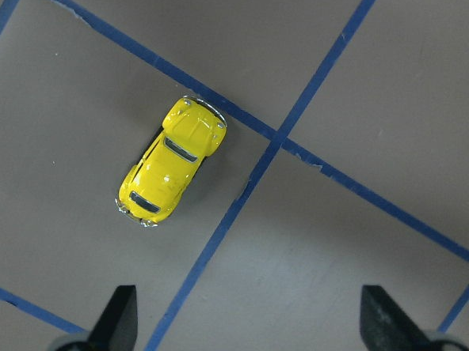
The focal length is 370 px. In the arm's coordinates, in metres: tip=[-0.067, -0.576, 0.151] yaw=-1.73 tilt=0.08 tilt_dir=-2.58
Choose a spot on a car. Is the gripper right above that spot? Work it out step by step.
Car: at (192, 133)
Spot straight below the gripper: (222, 201)
Error right in the picture ≈ -0.025 m
Error up in the picture ≈ 0.061 m
Picture right, in the arm's axes = (cos(yaw), sin(yaw)) = (cos(-1.73), sin(-1.73)) = (-0.159, -0.987)
Picture up, in the arm's axes = (-sin(yaw), cos(yaw)) = (0.987, -0.159)
Move = error right * picture right + error up * picture up = -0.025 * (-0.159, -0.987) + 0.061 * (0.987, -0.159) = (0.064, 0.015) m
Target = tip + move = (-0.067, -0.576) + (0.064, 0.015) = (-0.003, -0.561) m
Distance to move = sqrt(0.064^2 + 0.015^2) = 0.066 m
Lined up (within 0.02 m)? 0.066 >= 0.02, so no
